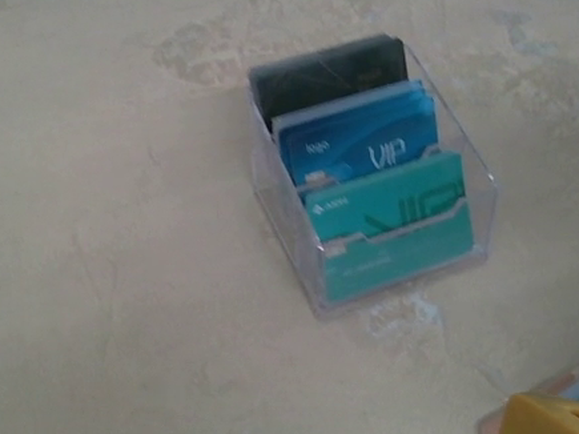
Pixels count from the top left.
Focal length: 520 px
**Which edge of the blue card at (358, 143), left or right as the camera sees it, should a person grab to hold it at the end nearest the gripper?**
left

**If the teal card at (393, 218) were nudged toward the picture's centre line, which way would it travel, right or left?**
left

